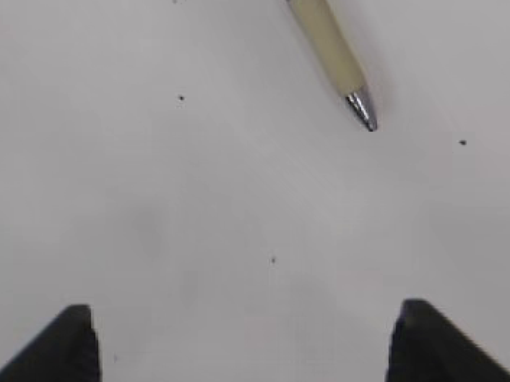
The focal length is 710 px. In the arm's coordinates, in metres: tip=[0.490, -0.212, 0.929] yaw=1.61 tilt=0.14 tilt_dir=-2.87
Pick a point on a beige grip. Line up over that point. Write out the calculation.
Beige grip: pixel (309, 19)
Spot straight below the gripper: (246, 136)
Error right in the image ≈ 0.021 m
Error up in the image ≈ 0.041 m
Image right, in the arm's axes = (cos(yaw), sin(yaw)) = (cos(1.61), sin(1.61)) = (-0.039, 0.999)
Image up, in the arm's axes = (-sin(yaw), cos(yaw)) = (-0.999, -0.039)
Move = error right × image right + error up × image up = 0.021 × (-0.039, 0.999) + 0.041 × (-0.999, -0.039) = (-0.042, 0.019) m
New position = tip + move = (0.490, -0.212) + (-0.042, 0.019) = (0.448, -0.193) m
Distance to move = √((-0.042)² + 0.019²) = 0.046 m
Lined up already (within 0.02 m)? 0.046 ≥ 0.02, so no
